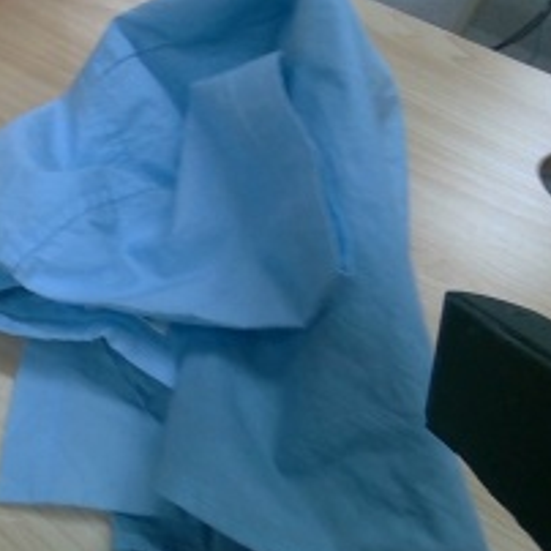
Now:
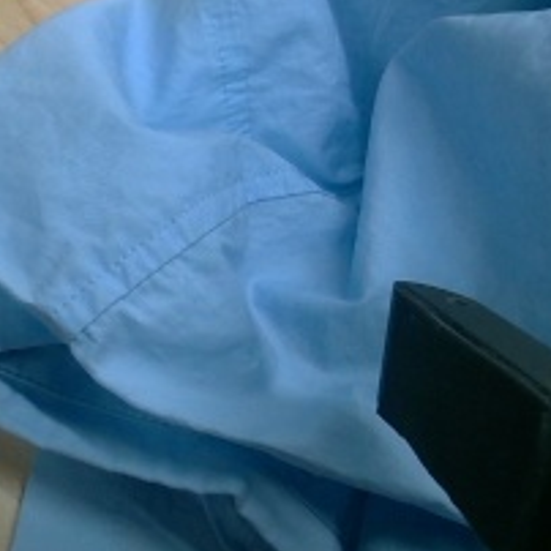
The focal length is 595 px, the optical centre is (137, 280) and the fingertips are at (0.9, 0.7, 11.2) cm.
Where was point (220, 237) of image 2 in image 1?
[88, 217]
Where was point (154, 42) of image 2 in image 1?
[68, 126]
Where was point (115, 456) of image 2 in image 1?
[49, 332]
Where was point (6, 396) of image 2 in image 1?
out of view
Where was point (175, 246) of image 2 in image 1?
[61, 223]
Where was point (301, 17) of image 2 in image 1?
[142, 95]
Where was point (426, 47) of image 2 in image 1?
[195, 99]
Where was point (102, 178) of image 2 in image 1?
[22, 198]
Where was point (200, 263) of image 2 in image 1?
[75, 229]
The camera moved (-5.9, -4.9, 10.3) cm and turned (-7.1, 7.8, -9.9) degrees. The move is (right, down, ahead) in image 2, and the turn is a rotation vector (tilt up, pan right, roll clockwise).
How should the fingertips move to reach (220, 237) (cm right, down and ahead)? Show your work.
Match in image 1: (88, 217)
Lens distortion: small
With the camera's turn undone = (88, 217) rotated by (7.1, -7.8, 9.9) degrees = (22, 124)
Parallax in x = 22 - 220 = -198 px
Pixels from centre = 22 - 137 = -115 px
Depth = (focal length * move right - pixels from centre * move ahead) / parallax = (595 * (-5.9) - (-115) * 10.3) / (-198) = (-3510.5 - (-1184.5)) / (-198) = -2326 / (-198) = 11.7 cm
Right of the camera = (x - centre x) * depth / focal length = (220 - 137) * 11.7 / 595 = 1.6 cm
Down from the camera = (y - centre y) * depth / focal length = (237 - 280) * 11.7 / 595 = -0.8 cm
Offset = (right, down, depth) - fingertips = (1.6, -0.8, 11.7) - (0.9, 0.7, 11.2) = (0.7, -1.5, 0.5) cm
If I closed now, would that point be between the fingertips? maybe
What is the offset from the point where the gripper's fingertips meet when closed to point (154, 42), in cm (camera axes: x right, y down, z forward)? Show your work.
Match in image 1: (68, 126)
Lens distortion: small
With the camera's turn undone = (68, 126) rotated by (7.1, -7.8, 9.9) degrees = (16, 22)
Parallax in x = 16 - 154 = -138 px
Pixels from centre = 16 - 137 = -121 px
Depth = (focal length * move right - pixels from centre * move ahead) / parallax = (595 * (-5.9) - (-121) * 10.3) / (-138) = (-3510.5 - (-1246.3)) / (-138) = -2264.2 / (-138) = 16.4 cm
Right of the camera = (x - centre x) * depth / focal length = (154 - 137) * 16.4 / 595 = 0.5 cm
Down from the camera = (y - centre y) * depth / focal length = (42 - 280) * 16.4 / 595 = -6.6 cm
Offset = (right, down, depth) - fingertips = (0.5, -6.6, 16.4) - (0.9, 0.7, 11.2) = (-0.4, -7.3, 5.2) cm
If I closed now, would that point be between the fingertips? no
